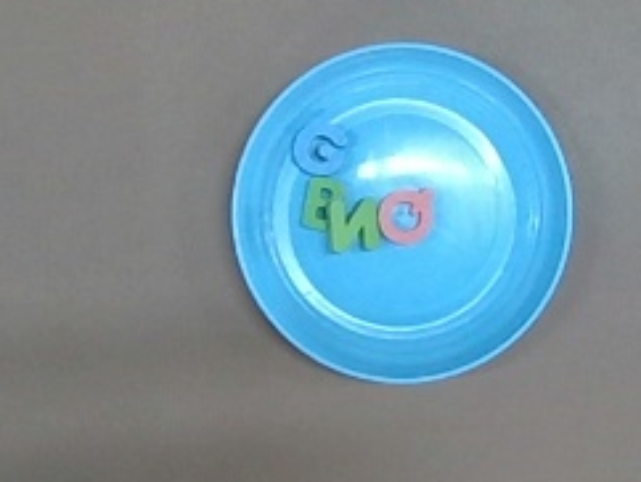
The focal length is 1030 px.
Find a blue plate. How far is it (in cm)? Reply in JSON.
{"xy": [401, 189], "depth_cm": 61.3}
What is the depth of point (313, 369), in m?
0.625
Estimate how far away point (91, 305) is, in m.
0.621
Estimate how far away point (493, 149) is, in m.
0.612
